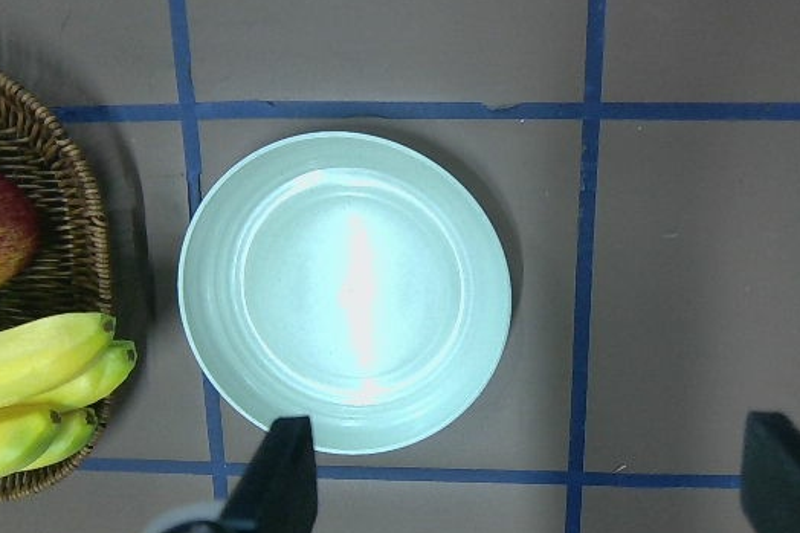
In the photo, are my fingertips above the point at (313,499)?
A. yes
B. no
A. yes
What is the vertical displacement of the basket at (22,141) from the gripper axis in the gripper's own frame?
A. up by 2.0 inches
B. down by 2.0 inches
A. up by 2.0 inches
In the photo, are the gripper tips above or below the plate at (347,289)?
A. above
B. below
B. below
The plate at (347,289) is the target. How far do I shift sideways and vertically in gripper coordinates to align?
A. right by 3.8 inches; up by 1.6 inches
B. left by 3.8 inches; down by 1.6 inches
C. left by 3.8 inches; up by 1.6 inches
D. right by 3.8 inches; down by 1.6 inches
B. left by 3.8 inches; down by 1.6 inches
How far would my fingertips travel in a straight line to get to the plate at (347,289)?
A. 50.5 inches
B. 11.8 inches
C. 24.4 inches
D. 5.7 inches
B. 11.8 inches
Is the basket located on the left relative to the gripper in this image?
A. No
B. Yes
B. Yes
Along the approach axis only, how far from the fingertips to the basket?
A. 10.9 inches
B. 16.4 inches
A. 10.9 inches
